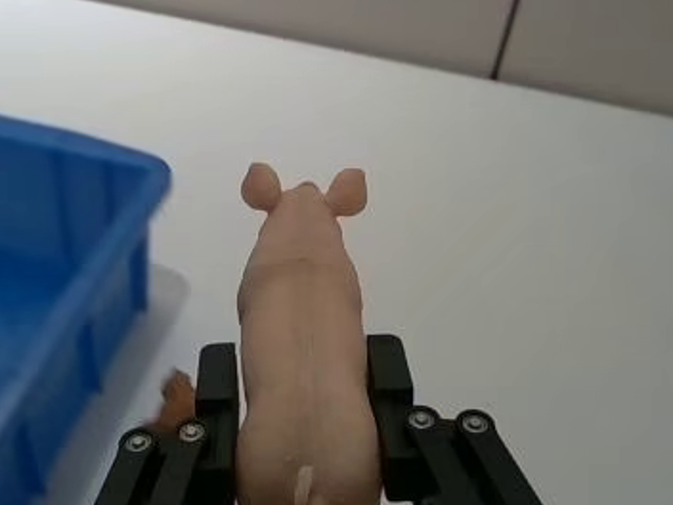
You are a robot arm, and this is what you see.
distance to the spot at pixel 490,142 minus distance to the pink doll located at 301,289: 0.311 m.
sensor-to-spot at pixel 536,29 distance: 0.523 m.
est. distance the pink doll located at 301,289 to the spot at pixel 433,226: 0.255 m.
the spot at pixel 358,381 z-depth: 0.160 m.
